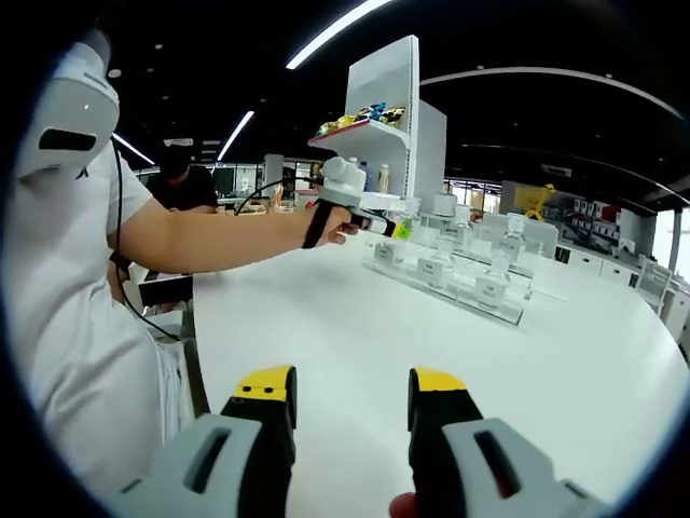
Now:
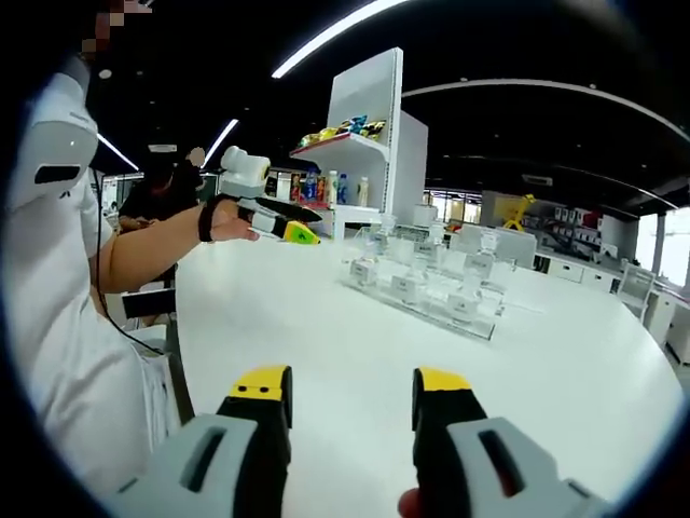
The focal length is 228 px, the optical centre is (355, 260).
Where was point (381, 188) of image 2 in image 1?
[402, 174]
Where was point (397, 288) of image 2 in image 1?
[423, 271]
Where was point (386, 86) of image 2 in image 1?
[404, 73]
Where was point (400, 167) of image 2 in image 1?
[420, 155]
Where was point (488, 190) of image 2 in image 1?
[508, 180]
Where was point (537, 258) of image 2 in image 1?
[558, 249]
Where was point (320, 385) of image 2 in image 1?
[346, 369]
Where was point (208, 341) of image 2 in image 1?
[227, 324]
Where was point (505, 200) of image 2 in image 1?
[524, 190]
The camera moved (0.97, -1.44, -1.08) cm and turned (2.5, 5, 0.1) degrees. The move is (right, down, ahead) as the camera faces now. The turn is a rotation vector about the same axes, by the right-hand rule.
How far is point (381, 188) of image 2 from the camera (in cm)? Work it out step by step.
Same point in image 1: (402, 174)
Lens distortion: small
Without the rotation = (402, 174) rotated by (-2.5, -5, -0.1) degrees = (381, 186)
Disparity in y = 186 - 188 = -2 px, too small to triangulate
Depth by eye ≈ 125.7 cm
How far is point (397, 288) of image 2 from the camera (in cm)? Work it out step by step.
Same point in image 1: (423, 271)
Lens distortion: small
Without the rotation = (423, 271) rotated by (-2.5, -5, -0.1) degrees = (402, 281)
Disparity in y = 281 - 288 = -7 px, too small to triangulate
Depth by eye ≈ 40.6 cm
